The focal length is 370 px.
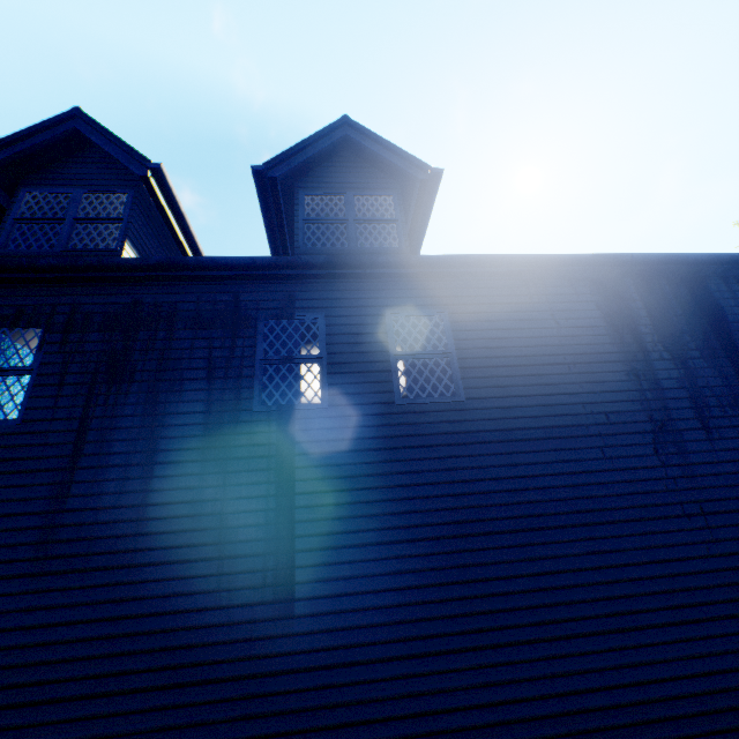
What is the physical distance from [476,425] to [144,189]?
24.8ft

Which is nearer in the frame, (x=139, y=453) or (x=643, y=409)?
(x=139, y=453)

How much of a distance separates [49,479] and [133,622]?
2.05m

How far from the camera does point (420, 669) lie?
4.09m

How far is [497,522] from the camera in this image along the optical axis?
4793 mm

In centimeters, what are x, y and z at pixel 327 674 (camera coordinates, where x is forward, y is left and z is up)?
(400, 46, -331)

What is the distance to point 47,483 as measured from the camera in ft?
15.0

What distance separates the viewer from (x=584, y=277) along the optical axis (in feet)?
21.9

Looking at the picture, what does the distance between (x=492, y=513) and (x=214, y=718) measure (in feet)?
12.4

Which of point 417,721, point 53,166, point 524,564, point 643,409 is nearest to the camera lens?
point 417,721

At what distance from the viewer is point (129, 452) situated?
15.8 ft

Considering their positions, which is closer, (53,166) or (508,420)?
(508,420)

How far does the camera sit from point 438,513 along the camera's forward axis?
4.79 m

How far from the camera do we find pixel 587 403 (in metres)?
5.62

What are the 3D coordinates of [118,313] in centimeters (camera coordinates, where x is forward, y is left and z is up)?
(562, 382, 85)

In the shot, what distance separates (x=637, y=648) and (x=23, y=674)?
22.1 feet

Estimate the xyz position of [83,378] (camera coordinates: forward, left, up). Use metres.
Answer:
(5.16, 3.99, -0.12)

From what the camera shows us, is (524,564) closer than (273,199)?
Yes

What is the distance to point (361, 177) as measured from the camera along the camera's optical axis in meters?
7.61

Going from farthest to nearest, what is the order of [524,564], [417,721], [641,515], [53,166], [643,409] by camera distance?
[53,166], [643,409], [641,515], [524,564], [417,721]

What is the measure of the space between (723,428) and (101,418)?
9.00 m

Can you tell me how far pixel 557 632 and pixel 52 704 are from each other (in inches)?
214

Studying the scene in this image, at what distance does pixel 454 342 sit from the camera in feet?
19.3
